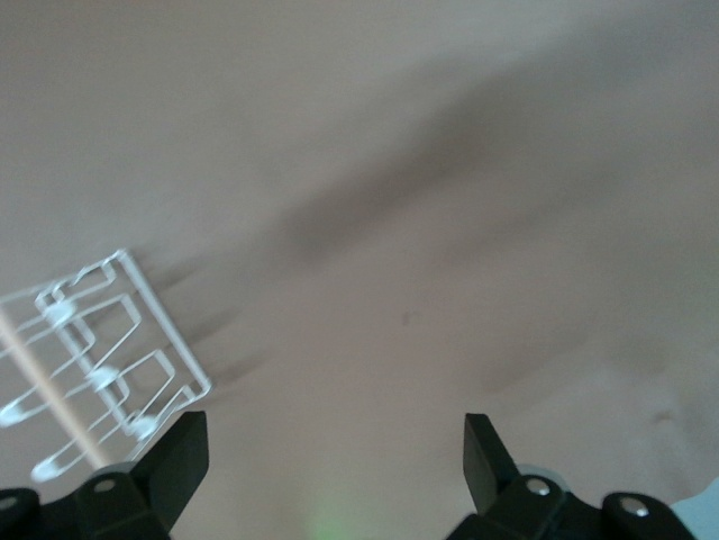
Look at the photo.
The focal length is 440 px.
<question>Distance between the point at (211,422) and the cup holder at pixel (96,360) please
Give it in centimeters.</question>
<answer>approx. 18.4 centimeters</answer>
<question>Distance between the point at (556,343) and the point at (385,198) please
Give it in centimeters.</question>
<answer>approx. 34.3 centimeters</answer>
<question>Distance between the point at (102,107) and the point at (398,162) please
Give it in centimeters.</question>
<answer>approx. 39.0 centimeters</answer>
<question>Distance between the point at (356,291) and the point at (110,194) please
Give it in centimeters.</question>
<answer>approx. 35.5 centimeters</answer>
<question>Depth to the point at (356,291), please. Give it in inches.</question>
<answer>approx. 24.5 inches</answer>
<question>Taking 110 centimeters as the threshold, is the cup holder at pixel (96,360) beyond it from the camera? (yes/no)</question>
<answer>no</answer>
